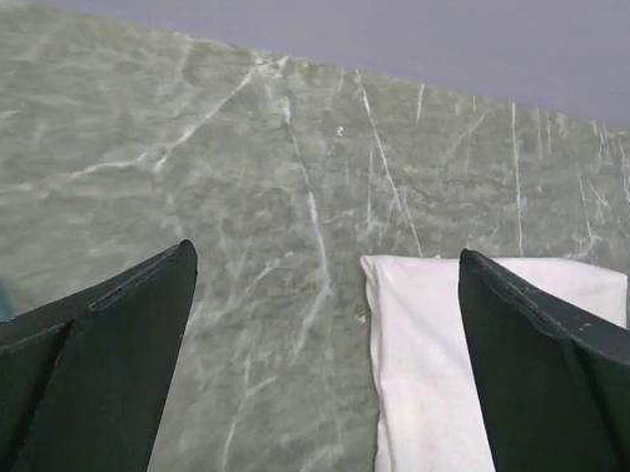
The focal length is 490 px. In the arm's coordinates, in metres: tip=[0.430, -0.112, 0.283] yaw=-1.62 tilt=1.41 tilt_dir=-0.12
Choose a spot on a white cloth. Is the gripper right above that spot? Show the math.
White cloth: at (435, 453)
Spot straight below the gripper: (186, 384)
Offset right in the image ≈ 0.212 m
Offset up in the image ≈ -0.040 m
Image right, in the arm's axes = (cos(yaw), sin(yaw)) = (cos(-1.62), sin(-1.62)) = (-0.049, -0.999)
Image up, in the arm's axes = (-sin(yaw), cos(yaw)) = (0.999, -0.049)
Move = offset right · image right + offset up · image up = 0.212 · (-0.049, -0.999) + (-0.040) · (0.999, -0.049) = (-0.050, -0.210) m
New position = tip + move = (0.430, -0.112) + (-0.050, -0.210) = (0.380, -0.322) m
Distance to move = √((-0.050)² + (-0.210)²) = 0.216 m
Lined up (within 0.02 m)? 0.216 ≥ 0.02, so no
